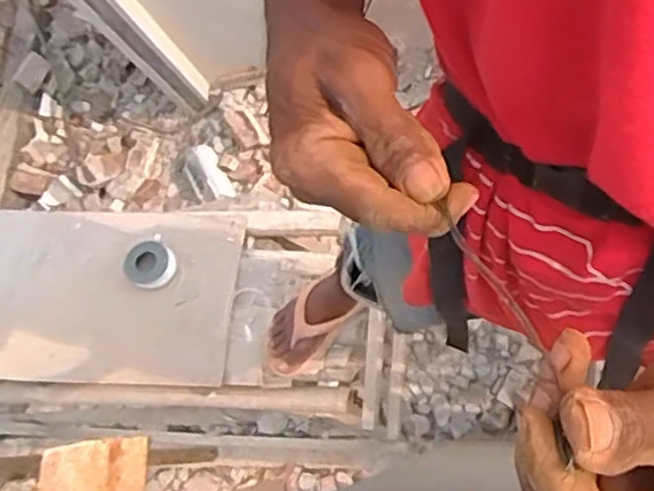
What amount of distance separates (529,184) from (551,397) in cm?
18.9

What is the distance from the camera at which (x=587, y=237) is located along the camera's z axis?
36.9cm

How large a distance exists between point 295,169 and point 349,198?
27mm

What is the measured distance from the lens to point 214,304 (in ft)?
4.452

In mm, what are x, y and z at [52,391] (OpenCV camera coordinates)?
(-462, 258, 1389)

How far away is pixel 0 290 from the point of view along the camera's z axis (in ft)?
4.748

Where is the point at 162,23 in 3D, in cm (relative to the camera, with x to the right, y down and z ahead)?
(-49.7, -72.4, 241.3)

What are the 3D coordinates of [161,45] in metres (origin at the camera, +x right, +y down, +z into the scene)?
(-0.528, -0.689, 2.550)

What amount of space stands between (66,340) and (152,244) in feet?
0.744

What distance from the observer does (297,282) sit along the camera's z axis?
1349mm

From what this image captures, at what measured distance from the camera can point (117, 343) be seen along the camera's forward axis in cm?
138.0

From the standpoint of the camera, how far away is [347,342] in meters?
1.299

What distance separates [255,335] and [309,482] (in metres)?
1.551

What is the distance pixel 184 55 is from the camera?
8.505ft

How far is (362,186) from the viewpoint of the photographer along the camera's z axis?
287mm

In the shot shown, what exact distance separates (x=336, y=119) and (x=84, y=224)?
1.221m

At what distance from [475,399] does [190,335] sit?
1591 millimetres

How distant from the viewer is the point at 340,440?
2.692 meters
